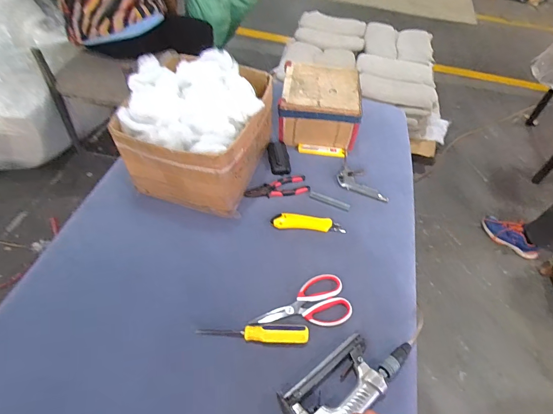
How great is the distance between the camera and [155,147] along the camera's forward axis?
2.072 ft

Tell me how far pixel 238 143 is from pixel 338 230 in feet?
0.97

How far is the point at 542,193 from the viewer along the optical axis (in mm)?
1923

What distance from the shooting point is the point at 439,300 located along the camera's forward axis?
4.666ft

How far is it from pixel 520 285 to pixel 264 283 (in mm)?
1446

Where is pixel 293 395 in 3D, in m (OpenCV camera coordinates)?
(0.029, 0.303, 0.531)

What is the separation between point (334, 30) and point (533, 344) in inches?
81.55

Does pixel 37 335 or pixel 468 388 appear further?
pixel 468 388

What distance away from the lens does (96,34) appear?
1574 mm

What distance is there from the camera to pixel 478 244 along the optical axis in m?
1.65

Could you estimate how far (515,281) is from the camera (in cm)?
149.9

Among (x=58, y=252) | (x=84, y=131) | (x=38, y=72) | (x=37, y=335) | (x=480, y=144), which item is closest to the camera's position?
(x=37, y=335)

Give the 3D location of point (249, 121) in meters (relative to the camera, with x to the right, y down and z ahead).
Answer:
(-0.052, -0.172, 0.675)

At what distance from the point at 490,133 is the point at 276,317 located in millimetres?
2319

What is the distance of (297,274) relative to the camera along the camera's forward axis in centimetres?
70.8

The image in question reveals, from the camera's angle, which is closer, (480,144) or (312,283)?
(312,283)

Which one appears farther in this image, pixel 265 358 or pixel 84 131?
pixel 84 131

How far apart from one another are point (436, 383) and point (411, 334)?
0.83 metres

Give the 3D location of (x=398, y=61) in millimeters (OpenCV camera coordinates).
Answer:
(761, -904, 1991)

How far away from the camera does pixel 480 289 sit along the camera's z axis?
1.47 meters

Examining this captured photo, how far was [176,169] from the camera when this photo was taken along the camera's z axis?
0.67 meters

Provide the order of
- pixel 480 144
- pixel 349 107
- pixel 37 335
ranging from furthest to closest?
pixel 480 144 → pixel 349 107 → pixel 37 335

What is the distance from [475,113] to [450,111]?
178 millimetres
